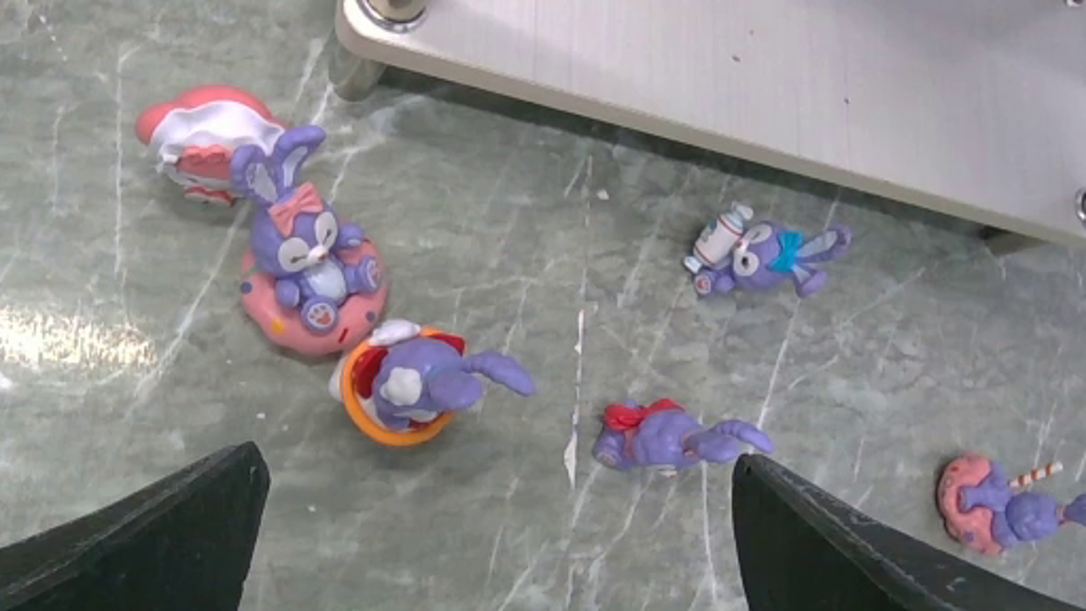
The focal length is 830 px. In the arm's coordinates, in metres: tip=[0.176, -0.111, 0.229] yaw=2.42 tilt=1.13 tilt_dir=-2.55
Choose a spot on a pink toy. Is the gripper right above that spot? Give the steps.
Pink toy: at (194, 132)
Spot straight below the gripper: (262, 497)
Offset right in the image ≈ -0.043 m
Offset up in the image ≈ 0.127 m
Image right, in the arm's axes = (cos(yaw), sin(yaw)) = (cos(2.42), sin(2.42)) = (-0.751, 0.661)
Image up, in the arm's axes = (-sin(yaw), cos(yaw)) = (-0.661, -0.751)
Move = offset right × image right + offset up × image up = -0.043 × (-0.751, 0.661) + 0.127 × (-0.661, -0.751) = (-0.052, -0.124) m
New position = tip + move = (0.176, -0.111) + (-0.052, -0.124) = (0.124, -0.235) m
Distance to move = √((-0.052)² + (-0.124)²) = 0.134 m
Lined up (within 0.02 m)? 0.134 ≥ 0.02, so no
